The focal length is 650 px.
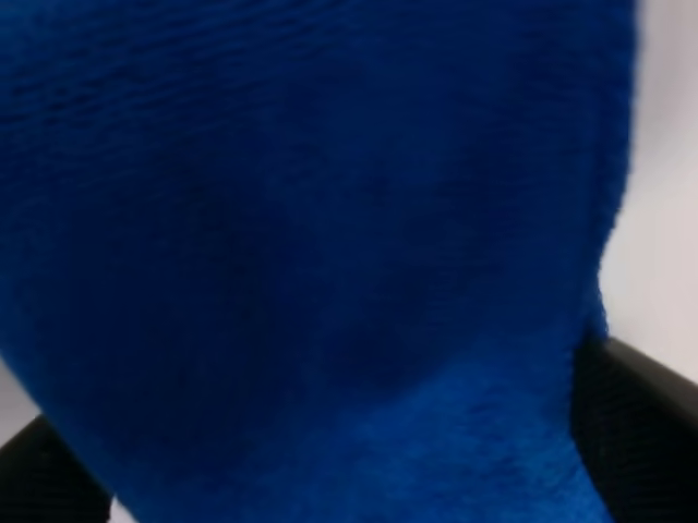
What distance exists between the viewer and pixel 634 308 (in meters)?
0.155

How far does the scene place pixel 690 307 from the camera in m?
0.157

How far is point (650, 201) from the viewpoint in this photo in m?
0.143

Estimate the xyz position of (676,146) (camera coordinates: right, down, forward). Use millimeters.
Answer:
(69, -25, 138)

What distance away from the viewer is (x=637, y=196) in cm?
14.1

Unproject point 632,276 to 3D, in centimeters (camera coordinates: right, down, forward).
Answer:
(6.5, 0.2, 15.0)

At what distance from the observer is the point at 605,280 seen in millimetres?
149

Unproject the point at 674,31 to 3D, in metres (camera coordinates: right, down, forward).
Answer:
(0.063, -0.045, 0.128)

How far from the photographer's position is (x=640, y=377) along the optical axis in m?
0.098

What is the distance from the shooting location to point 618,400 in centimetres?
10.2

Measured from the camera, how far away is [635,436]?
0.098 meters

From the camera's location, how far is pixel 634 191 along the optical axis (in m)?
0.141
